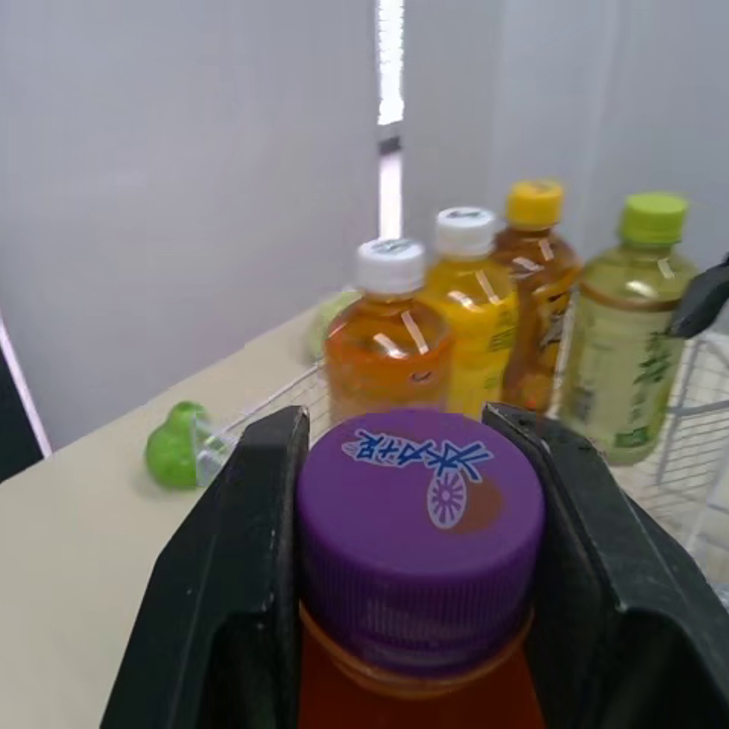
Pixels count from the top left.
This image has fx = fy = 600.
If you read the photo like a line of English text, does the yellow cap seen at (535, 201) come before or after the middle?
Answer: After
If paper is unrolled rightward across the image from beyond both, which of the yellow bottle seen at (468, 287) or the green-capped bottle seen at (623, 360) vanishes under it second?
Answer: The green-capped bottle
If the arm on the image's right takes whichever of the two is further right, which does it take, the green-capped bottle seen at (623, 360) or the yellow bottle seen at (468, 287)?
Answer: The green-capped bottle
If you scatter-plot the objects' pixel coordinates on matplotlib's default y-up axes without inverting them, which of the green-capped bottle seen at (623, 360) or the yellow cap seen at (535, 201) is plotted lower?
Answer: The yellow cap
